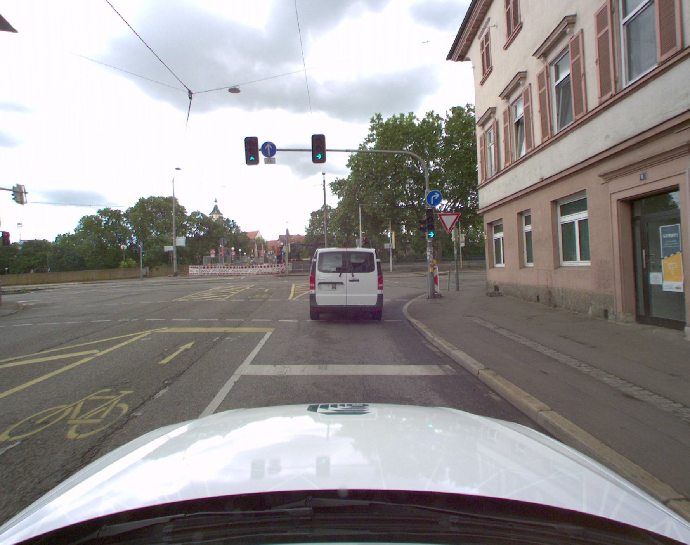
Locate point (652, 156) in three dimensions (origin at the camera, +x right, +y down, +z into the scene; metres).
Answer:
(5.46, -2.06, 6.84)

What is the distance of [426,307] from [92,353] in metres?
8.54

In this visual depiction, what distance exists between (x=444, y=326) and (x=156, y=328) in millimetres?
6309

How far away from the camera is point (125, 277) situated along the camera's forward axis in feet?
135

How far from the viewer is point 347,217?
44590 mm

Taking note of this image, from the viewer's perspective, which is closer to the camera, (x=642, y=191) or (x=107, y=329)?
(x=642, y=191)

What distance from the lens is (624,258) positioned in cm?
791

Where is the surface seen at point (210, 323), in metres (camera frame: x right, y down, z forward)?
(-3.26, 1.20, 9.04)

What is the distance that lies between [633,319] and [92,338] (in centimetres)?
1096

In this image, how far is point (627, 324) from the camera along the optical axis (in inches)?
302

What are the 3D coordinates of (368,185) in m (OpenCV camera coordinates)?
(2.29, -8.81, 38.22)

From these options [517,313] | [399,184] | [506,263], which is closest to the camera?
[517,313]

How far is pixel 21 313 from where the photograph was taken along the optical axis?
12761 mm

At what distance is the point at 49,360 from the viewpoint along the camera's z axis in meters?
5.75

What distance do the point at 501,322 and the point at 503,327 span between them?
0.66 metres

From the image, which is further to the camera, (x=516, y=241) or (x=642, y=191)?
(x=516, y=241)

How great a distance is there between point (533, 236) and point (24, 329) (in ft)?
45.4

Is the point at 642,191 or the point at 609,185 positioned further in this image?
the point at 609,185

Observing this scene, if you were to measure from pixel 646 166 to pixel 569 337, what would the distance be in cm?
344

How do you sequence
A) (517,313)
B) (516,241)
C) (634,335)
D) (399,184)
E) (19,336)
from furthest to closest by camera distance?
(399,184) → (516,241) → (517,313) → (19,336) → (634,335)

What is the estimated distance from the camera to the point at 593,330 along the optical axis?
740 centimetres

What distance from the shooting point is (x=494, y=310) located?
34.4 ft

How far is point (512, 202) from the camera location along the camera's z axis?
42.8ft
